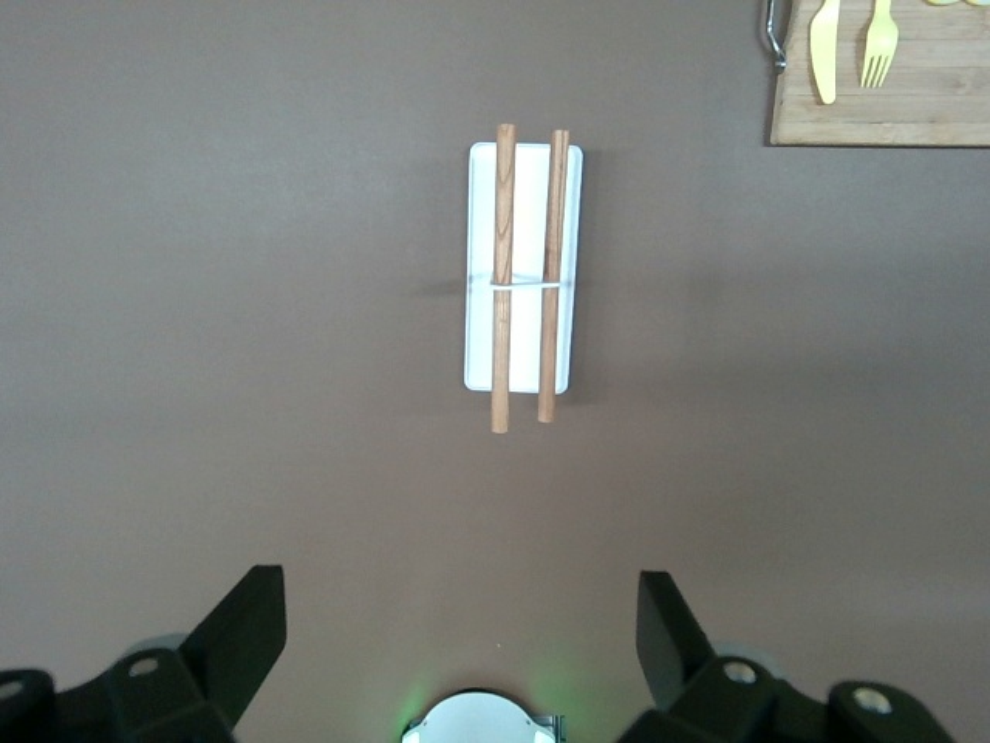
the wooden stick seen at <562, 138> forward separation from the fingertips along the tool axis: 0.319 m.
EE-frame vertical error the wooden stick seen at <562, 138>: Up: 0.221 m.
